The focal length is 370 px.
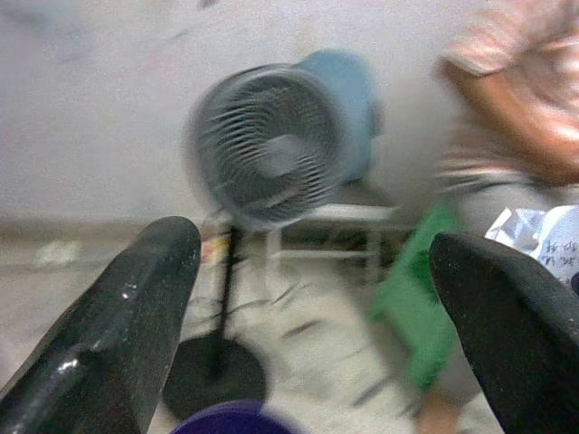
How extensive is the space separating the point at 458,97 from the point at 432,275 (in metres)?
0.900

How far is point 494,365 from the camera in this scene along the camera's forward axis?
7.4 cm

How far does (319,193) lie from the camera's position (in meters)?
0.649

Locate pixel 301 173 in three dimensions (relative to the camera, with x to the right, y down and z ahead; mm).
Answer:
(17, -73, 625)

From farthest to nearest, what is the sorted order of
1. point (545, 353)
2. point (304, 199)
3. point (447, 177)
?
point (447, 177) > point (304, 199) > point (545, 353)

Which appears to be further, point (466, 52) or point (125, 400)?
point (466, 52)

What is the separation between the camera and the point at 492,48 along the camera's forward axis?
77.3 centimetres

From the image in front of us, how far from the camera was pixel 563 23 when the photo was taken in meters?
0.766

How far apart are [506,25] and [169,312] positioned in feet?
3.038

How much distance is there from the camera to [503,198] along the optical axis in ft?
2.749

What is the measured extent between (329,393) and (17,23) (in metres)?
1.305

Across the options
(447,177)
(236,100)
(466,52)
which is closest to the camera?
(236,100)

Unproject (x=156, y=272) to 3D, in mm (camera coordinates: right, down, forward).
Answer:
(-26, 11, 70)

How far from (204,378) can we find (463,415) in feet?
2.379

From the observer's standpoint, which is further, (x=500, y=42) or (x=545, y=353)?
(x=500, y=42)

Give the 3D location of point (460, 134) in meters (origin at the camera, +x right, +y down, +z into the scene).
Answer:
(0.439, -0.214, 0.959)

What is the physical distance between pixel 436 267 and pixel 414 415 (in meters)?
1.077

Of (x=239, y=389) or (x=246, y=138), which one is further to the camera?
(x=239, y=389)

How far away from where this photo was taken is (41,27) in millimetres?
1018

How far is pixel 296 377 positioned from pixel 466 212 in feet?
2.045

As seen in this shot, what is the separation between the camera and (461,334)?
0.088 m

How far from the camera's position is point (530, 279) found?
69 millimetres

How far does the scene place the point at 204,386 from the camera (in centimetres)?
90.7
